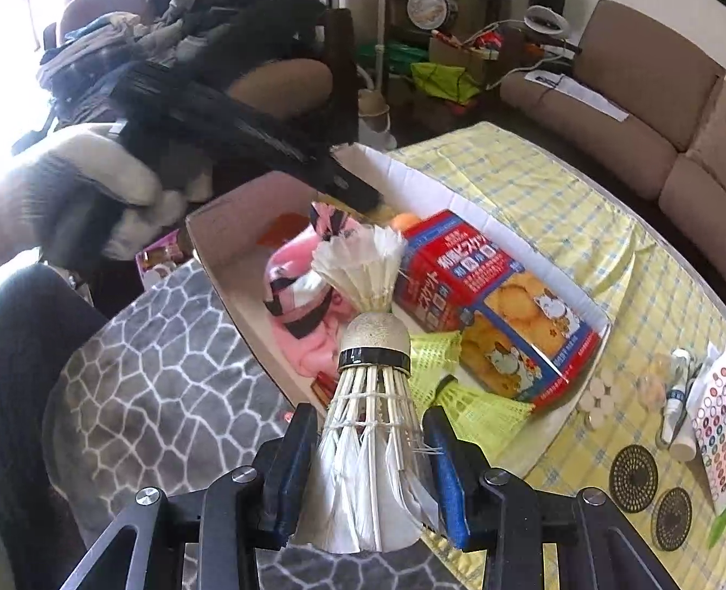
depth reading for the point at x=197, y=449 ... 210 millimetres
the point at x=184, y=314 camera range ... 282 millimetres
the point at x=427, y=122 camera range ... 1290 millimetres
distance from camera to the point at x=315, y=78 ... 713 millimetres
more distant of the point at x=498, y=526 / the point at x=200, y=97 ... the point at x=200, y=97
